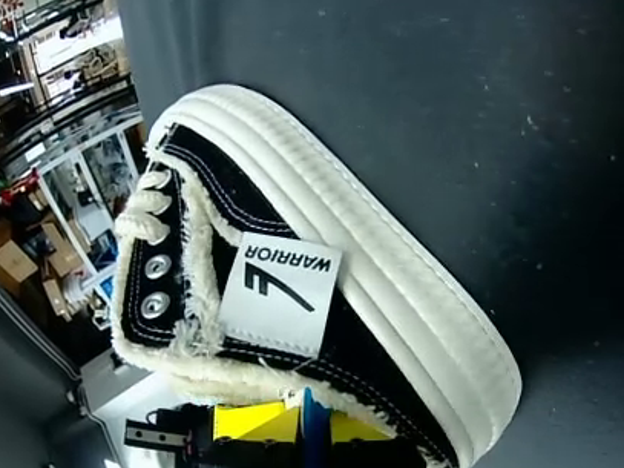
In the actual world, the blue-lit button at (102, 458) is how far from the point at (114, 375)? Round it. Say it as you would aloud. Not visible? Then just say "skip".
skip
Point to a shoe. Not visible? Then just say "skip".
(325, 284)
